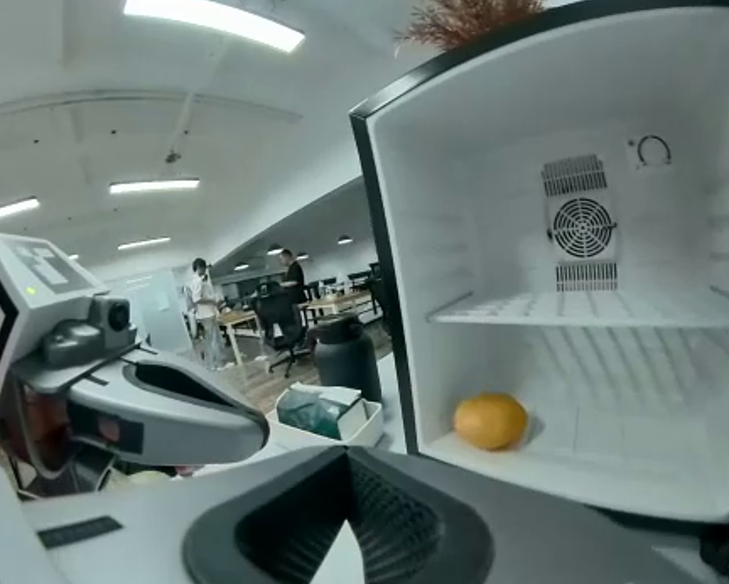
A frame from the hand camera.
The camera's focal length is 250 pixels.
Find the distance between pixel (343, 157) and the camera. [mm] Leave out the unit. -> 3017
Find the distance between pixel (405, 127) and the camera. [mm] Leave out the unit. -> 277
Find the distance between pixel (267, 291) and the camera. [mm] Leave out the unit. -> 2901
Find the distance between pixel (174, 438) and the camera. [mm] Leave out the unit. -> 93
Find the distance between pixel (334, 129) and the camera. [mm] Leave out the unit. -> 2987
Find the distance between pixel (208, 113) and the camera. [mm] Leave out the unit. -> 2615
